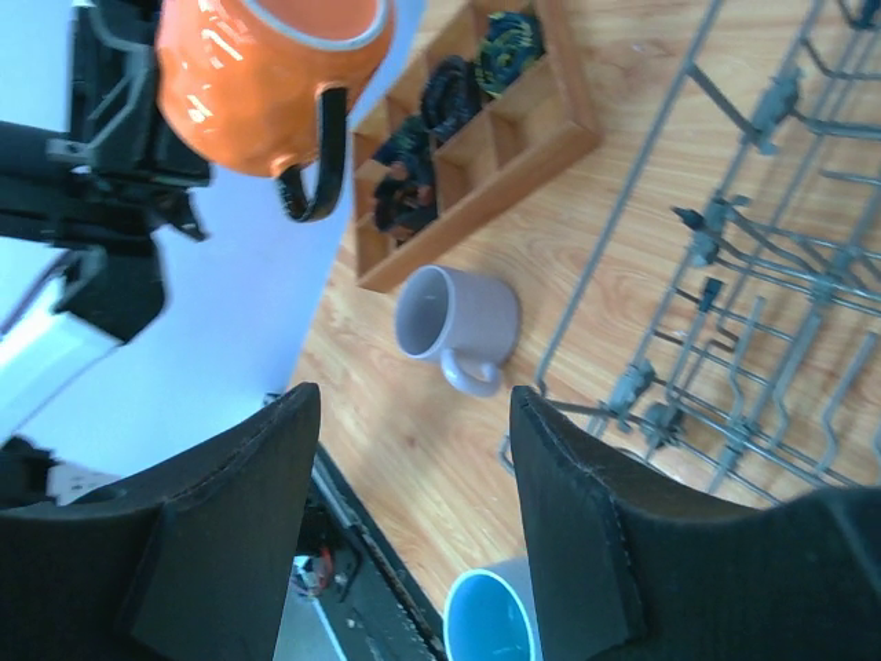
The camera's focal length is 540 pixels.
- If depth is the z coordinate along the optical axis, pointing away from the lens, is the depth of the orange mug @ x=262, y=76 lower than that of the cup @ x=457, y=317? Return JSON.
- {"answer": "yes"}
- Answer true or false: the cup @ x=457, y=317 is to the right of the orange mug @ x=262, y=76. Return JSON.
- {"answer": "true"}
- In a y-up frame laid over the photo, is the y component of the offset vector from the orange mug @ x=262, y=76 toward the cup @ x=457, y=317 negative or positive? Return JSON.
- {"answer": "negative"}
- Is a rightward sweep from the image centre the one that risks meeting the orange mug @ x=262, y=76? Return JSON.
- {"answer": "no"}
